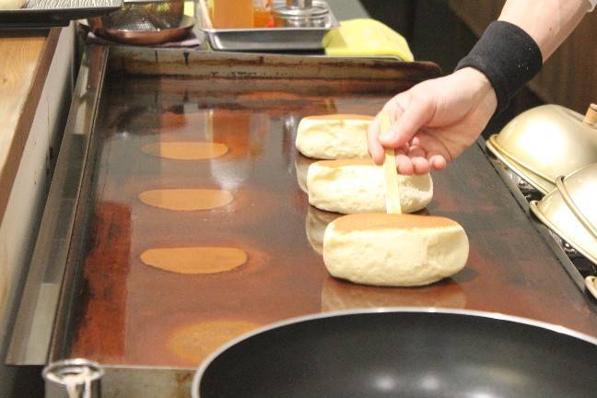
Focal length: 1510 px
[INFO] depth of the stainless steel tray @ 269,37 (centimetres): 226
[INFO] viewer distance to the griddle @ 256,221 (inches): 65
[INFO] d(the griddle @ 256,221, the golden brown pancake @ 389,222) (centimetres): 20
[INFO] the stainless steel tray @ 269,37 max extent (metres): 0.19
